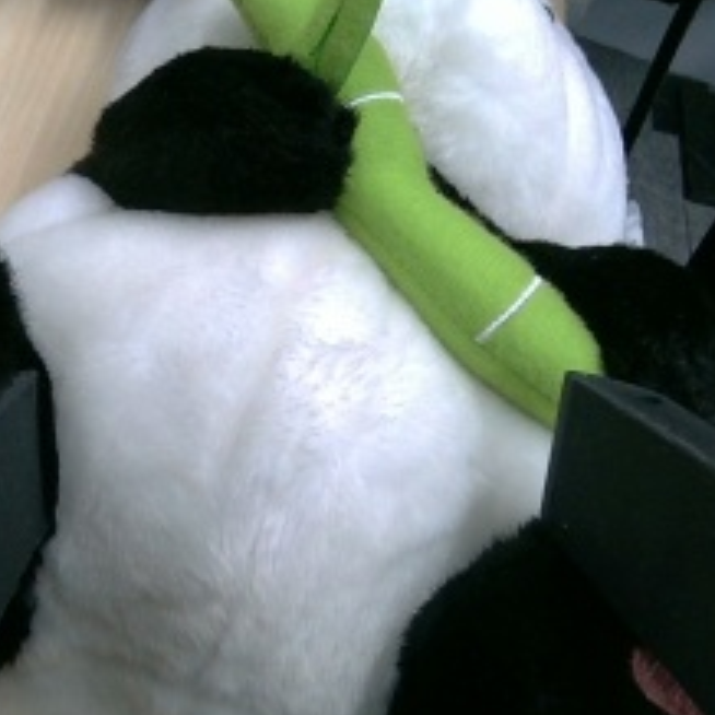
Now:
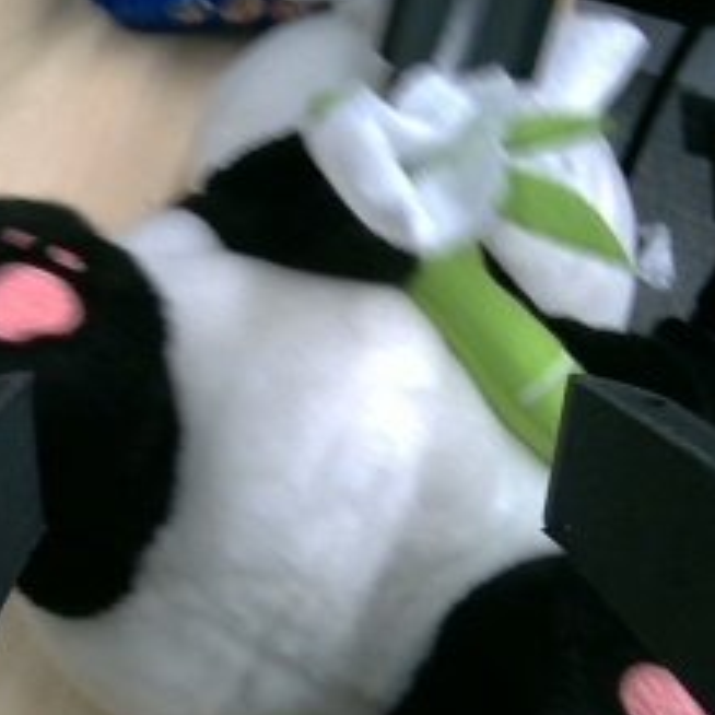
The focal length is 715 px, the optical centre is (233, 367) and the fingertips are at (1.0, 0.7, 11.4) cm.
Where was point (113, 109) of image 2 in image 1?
[65, 65]
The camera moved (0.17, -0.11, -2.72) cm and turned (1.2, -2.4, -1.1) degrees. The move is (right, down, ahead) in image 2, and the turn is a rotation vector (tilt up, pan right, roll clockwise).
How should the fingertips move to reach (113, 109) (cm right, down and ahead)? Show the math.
Same point in image 1: (65, 65)
Lens distortion: small
Corrected for the turn = (65, 65) rotated by (-1.2, 2.4, 1.1) degrees = (103, 82)
Shift in y = 82 − 109 = -27 px
Pixels from centre = 82 − 367 = -285 px
Depth = (focal length × move down − pixels from centre × move ahead) ÷ shift = (715 × (-0.11) − (-285) × (-2.72)) ÷ (-27) = (-78.65 − 775.2) ÷ (-27) = -853.85 ÷ (-27) = 31.6 cm
Right of the camera = (x − centre x) × depth ÷ focal length = (113 − 233) × 31.6 ÷ 715 = -5.3 cm
Down from the camera = (y − centre y) × depth ÷ focal length = (109 − 367) × 31.6 ÷ 715 = -11.4 cm
Offset = (right, down, depth) − fingertips = (-5.3, -11.4, 31.6) − (1.0, 0.7, 11.4) = (-6.3, -12.1, 20.2) cm
Between the fingers? no
